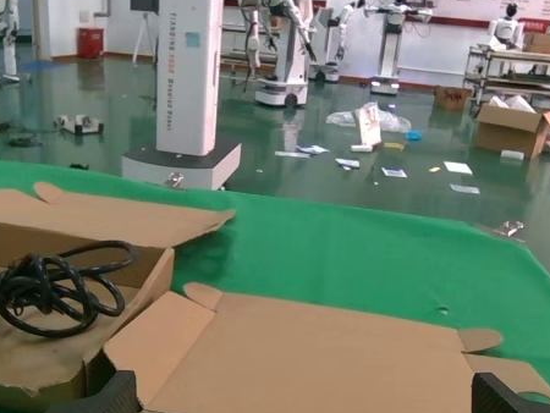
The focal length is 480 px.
- What's the depth of the lid located at x=339, y=378 in this frame, in m?
- 0.37 m.
- distance camera the point at x=465, y=137
Use m.
- 4.88 m.
- Which sits in front relative to the camera, the point at x=220, y=198 or the point at x=209, y=104?
- The point at x=220, y=198.
- Check whether the point at x=16, y=303 lies at a greater depth than the point at x=313, y=84.
- No.
- From the point at x=209, y=104, how far is the lid located at x=339, y=378, in m?
- 2.37 m.
- Range to the point at x=155, y=219, in m?
- 0.63 m.
- dist the point at x=465, y=137 to the point at x=220, y=198, in m?
- 4.63 m.
